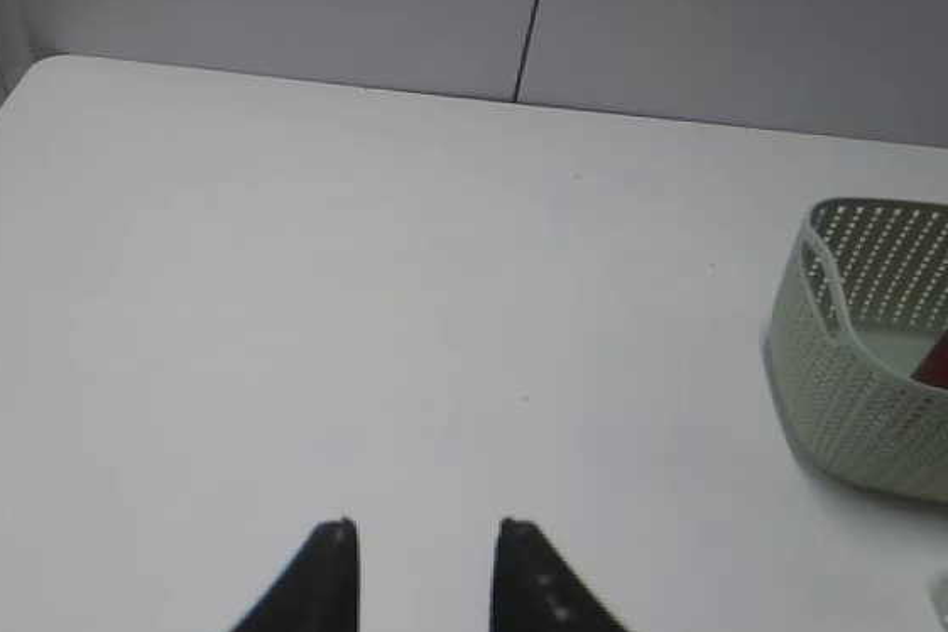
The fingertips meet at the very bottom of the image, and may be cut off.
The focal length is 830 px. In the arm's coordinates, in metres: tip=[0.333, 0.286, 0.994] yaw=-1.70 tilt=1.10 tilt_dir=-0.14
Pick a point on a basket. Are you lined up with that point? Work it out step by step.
Basket: at (839, 404)
Going straight down, the gripper lands: below the picture
Gap right in the picture ≈ 0.190 m
Gap up in the picture ≈ 0.178 m
Picture right, in the arm's axes = (cos(yaw), sin(yaw)) = (cos(-1.70), sin(-1.70)) = (-0.129, -0.992)
Picture up, in the arm's axes = (-sin(yaw), cos(yaw)) = (0.992, -0.129)
Move = gap right * picture right + gap up * picture up = 0.190 * (-0.129, -0.992) + 0.178 * (0.992, -0.129) = (0.152, -0.211) m
Goal = tip + move = (0.333, 0.286) + (0.152, -0.211) = (0.485, 0.075) m
Distance to move = sqrt(0.152^2 + (-0.211)^2) = 0.260 m
Lined up (within 0.02 m)? 0.260 >= 0.02, so no
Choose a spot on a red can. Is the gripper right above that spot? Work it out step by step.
Red can: at (931, 362)
Going straight down, the gripper lands: below the picture
Gap right in the picture ≈ 0.247 m
Gap up in the picture ≈ 0.211 m
Picture right, in the arm's axes = (cos(yaw), sin(yaw)) = (cos(-1.70), sin(-1.70)) = (-0.129, -0.992)
Picture up, in the arm's axes = (-sin(yaw), cos(yaw)) = (0.992, -0.129)
Move = gap right * picture right + gap up * picture up = 0.247 * (-0.129, -0.992) + 0.211 * (0.992, -0.129) = (0.177, -0.272) m
Goal = tip + move = (0.333, 0.286) + (0.177, -0.272) = (0.510, 0.014) m
Distance to move = sqrt(0.177^2 + (-0.272)^2) = 0.325 m
Lined up (within 0.02 m)? 0.325 >= 0.02, so no
